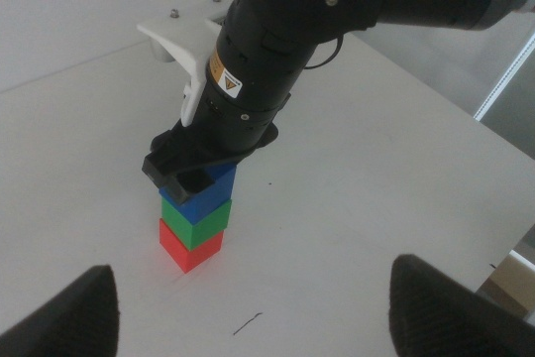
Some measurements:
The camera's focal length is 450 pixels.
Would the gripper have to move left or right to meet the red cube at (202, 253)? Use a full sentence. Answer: With the gripper as reference, the red cube at (202, 253) sits to the left.
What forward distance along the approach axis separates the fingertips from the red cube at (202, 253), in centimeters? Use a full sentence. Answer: The forward offset of the red cube at (202, 253) from the gripper's fingertips along the tool axis is 32.4 cm.
